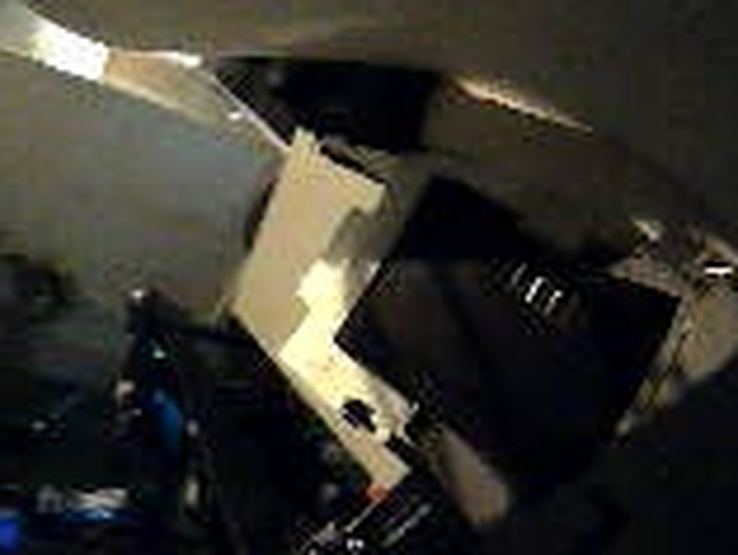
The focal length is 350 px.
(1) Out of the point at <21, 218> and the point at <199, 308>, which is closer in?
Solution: The point at <21, 218>.
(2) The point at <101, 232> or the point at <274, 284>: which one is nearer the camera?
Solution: The point at <274, 284>.
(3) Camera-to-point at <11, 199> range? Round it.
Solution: About 111 centimeters.
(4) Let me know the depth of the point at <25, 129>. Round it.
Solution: About 100 centimeters.
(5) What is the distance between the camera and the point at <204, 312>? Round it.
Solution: About 210 centimeters.
